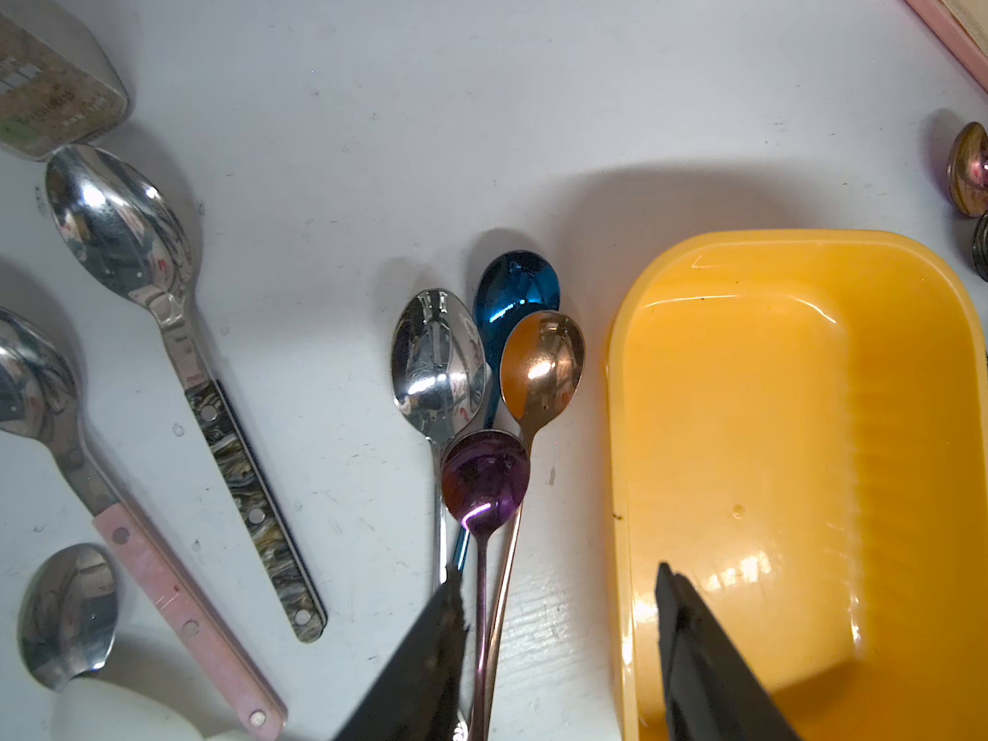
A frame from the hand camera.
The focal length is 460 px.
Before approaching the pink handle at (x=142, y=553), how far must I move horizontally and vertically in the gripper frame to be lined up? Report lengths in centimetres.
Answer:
left by 17.5 cm / down by 7.4 cm
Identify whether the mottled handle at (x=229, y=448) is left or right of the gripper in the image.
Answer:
left
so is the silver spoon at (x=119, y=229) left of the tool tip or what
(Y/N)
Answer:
Y
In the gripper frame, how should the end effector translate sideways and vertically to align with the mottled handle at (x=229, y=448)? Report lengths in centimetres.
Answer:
left by 14.3 cm / down by 4.1 cm
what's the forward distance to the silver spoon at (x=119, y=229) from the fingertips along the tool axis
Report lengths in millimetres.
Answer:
approximately 118 mm
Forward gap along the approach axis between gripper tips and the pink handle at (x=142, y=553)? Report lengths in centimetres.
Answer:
approximately 7.1 cm
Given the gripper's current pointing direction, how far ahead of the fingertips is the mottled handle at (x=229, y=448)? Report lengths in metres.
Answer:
approximately 0.094 m
